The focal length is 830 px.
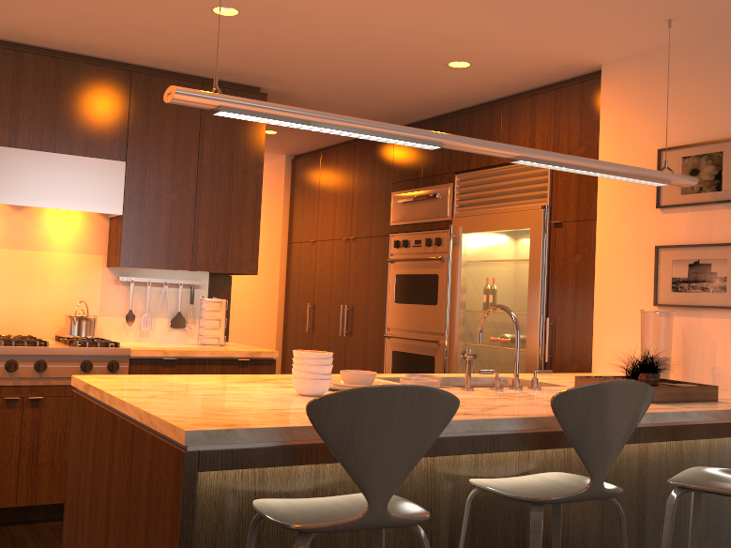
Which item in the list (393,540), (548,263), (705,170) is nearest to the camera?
(393,540)

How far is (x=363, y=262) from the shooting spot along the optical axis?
667 cm

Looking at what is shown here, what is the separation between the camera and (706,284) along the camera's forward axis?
12.8 ft

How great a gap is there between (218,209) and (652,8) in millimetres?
2768

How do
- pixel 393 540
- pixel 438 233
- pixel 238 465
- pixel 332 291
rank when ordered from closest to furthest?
pixel 238 465
pixel 393 540
pixel 438 233
pixel 332 291

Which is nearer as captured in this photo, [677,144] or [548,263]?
[677,144]

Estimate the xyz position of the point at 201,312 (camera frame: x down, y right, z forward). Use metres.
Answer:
(0.26, -1.08, 5.45)

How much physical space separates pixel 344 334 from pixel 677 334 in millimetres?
3220

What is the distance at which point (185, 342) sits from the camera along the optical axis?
5388 mm

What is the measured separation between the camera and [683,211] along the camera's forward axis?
4.06 metres

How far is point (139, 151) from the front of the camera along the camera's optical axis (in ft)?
16.2

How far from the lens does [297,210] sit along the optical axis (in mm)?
7737

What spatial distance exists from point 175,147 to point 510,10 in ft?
7.39

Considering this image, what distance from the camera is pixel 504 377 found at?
3.99m

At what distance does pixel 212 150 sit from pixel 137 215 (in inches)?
24.9

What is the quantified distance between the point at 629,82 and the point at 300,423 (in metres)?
3.03

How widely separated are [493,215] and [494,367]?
37.7 inches

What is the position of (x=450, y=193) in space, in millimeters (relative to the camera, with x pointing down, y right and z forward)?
(-551, 586, 5714)

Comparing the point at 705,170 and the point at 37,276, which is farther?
the point at 37,276

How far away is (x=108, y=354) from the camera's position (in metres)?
4.47

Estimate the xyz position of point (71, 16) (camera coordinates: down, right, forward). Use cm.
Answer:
(-129, -147, 411)

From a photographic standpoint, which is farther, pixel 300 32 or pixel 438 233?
pixel 438 233

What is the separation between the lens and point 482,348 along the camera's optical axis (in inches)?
211
